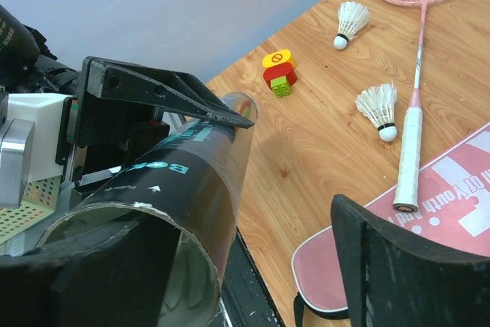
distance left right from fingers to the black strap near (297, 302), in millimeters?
Right: 45 mm
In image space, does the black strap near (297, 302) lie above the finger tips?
No
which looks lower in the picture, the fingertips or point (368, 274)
Point (368, 274)
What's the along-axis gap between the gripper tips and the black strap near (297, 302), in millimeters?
Approximately 20 mm
